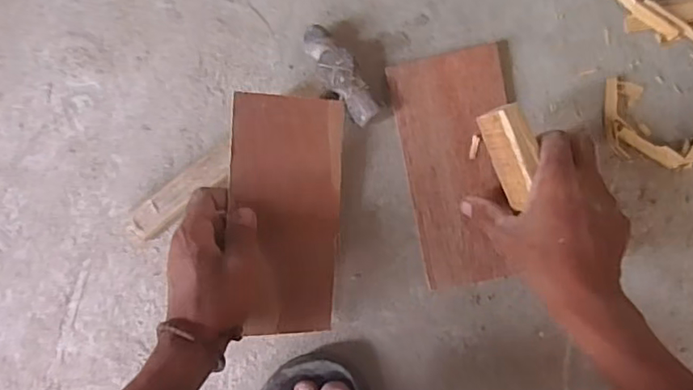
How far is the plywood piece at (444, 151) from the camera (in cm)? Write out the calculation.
Edges: (444, 52), (491, 280)
Physical size ≈ 20.1 cm
Size in the image = √((491 − 444)² + (280 − 52)²) = 233 px
Focal length ≈ 560 px
Distance = focal length × physical size / size in the image = 560 × 20.1 / 233 = 48.3 cm
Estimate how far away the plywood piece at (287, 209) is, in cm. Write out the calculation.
Edges: (287, 95), (278, 335)
Physical size ≈ 20.0 cm
Size in the image = √((287 − 278)² + (335 − 95)²) = 240 px
Distance = focal length × physical size / size in the image = 560 × 20.0 / 240 = 46.7 cm
